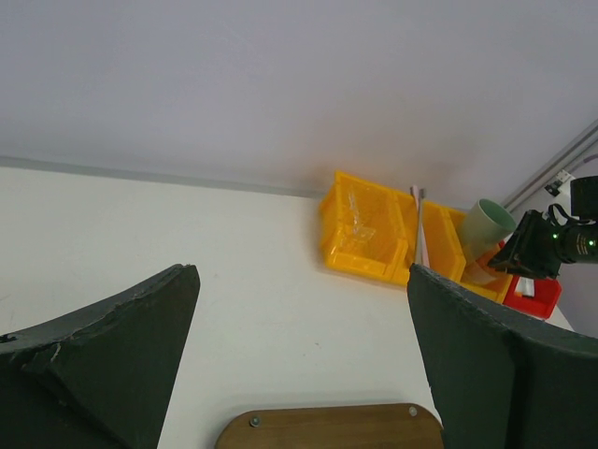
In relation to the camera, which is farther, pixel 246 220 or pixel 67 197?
pixel 246 220

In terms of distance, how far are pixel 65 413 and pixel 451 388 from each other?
96 millimetres

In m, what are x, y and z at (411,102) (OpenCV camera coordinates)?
(0.193, -0.217, 0.629)

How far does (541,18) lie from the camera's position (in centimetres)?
55.4

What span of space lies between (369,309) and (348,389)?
14.2 cm

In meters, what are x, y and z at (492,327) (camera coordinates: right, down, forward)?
(0.044, 0.023, 0.082)

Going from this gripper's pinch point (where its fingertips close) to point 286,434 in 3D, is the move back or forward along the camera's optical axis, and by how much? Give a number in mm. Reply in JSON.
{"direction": "forward", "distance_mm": 258}

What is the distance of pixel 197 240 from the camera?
1.831 ft

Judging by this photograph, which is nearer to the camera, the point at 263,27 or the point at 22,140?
the point at 263,27

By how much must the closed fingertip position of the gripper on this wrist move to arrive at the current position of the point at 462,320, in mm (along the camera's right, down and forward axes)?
(43, 7, -52)

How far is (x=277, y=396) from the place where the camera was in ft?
1.496

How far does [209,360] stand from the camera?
0.454 metres

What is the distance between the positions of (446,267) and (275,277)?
12.41 inches

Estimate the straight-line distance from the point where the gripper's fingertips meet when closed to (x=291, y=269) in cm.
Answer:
44.3

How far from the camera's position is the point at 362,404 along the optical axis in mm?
491

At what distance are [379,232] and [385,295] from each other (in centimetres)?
11.4

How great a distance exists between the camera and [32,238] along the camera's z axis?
465mm

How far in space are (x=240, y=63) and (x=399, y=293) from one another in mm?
452

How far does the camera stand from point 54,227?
48.6 centimetres

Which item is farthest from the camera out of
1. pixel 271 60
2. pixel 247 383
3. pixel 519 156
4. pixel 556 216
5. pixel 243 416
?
pixel 519 156

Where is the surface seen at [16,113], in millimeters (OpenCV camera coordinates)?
(-386, -156, 493)

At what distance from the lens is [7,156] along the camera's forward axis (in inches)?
21.10

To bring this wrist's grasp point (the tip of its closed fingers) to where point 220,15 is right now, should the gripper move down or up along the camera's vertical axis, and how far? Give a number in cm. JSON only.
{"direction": "up", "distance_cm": 28.4}

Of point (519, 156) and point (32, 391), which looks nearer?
point (32, 391)

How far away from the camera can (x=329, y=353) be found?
52.2 centimetres

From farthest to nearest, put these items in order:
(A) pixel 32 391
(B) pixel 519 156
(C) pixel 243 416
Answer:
1. (B) pixel 519 156
2. (C) pixel 243 416
3. (A) pixel 32 391

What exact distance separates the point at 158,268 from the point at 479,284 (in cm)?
58.5
